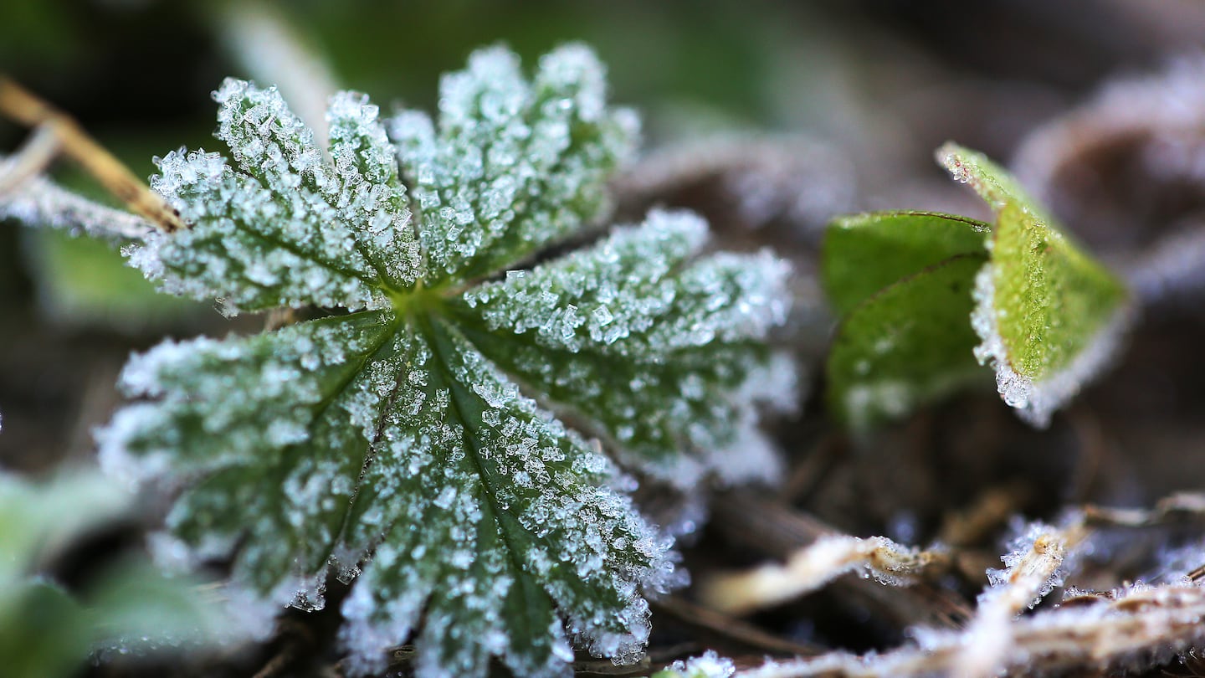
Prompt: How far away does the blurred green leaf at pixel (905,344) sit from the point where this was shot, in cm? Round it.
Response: Around 7 centimetres.

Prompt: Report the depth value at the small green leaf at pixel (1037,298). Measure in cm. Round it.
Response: Around 6 centimetres.

